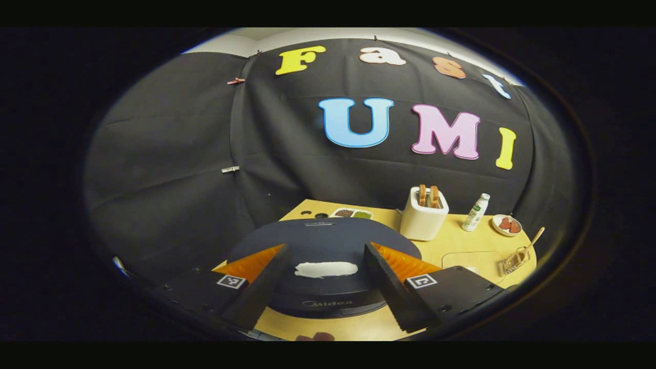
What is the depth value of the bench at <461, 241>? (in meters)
Roughly 0.426 m.
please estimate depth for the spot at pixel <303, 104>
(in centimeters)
Estimated at 68.0 cm.
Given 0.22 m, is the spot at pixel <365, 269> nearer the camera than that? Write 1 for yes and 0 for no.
1
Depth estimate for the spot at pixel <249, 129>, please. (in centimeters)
It's 79.8 cm away.
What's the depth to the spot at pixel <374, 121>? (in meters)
It's 0.639 m away.
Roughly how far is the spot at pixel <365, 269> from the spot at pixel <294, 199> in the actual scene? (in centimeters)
My estimate is 81.7 cm.
